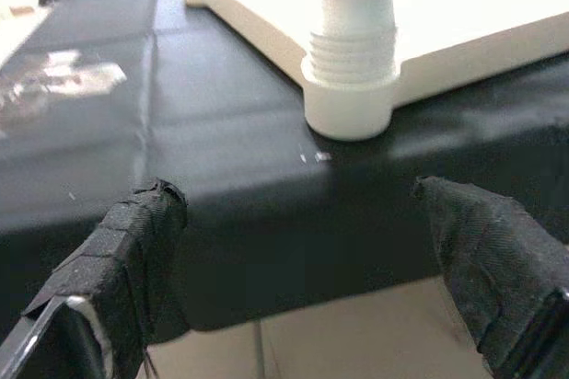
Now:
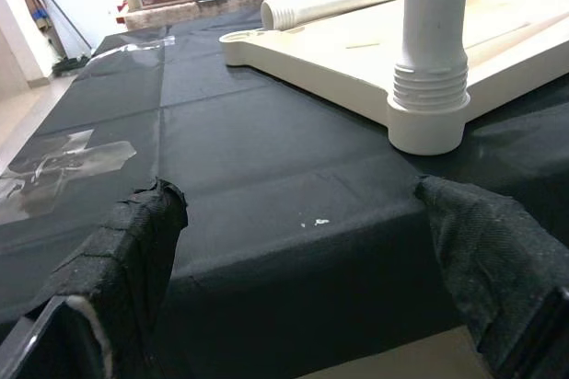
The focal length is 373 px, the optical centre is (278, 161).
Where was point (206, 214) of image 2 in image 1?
[201, 142]
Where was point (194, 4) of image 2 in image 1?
out of view
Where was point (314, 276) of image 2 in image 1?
[315, 210]
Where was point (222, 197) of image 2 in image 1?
[219, 126]
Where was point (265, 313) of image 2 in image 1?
[260, 245]
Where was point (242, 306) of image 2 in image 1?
[237, 237]
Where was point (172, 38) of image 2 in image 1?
out of view
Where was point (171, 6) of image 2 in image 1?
out of view
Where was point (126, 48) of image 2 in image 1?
out of view
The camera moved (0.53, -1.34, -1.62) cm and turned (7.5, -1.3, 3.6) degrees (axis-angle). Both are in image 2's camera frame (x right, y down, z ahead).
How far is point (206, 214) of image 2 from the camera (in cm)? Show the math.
In image 1: (201, 142)
Lens distortion: small
Without the rotation = (201, 142) rotated by (-7.5, 1.3, -3.6) degrees = (210, 195)
Shift in y = 195 - 214 = -19 px
Pixels from centre = 195 - 161 = 34 px
Depth = (focal length * move down - pixels from centre * move ahead) / shift = (373 * (-1.34) - 34 * (-1.62)) / (-19) = (-499.82 - (-55.08)) / (-19) = -444.74 / (-19) = 23.4 cm
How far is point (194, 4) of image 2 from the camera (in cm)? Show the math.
In image 1: out of view, so can't triangulate
Estimated depth ~ 120.1 cm
